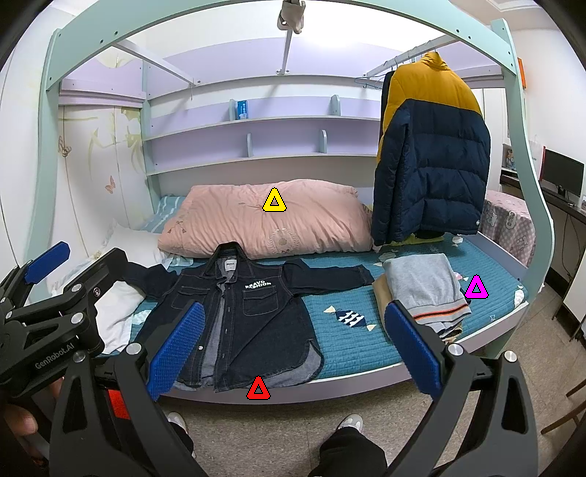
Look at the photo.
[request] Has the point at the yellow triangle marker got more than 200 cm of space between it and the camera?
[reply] no
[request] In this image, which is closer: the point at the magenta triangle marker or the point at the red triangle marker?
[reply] the point at the red triangle marker
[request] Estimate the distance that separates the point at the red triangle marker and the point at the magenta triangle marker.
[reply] about 87.2 cm
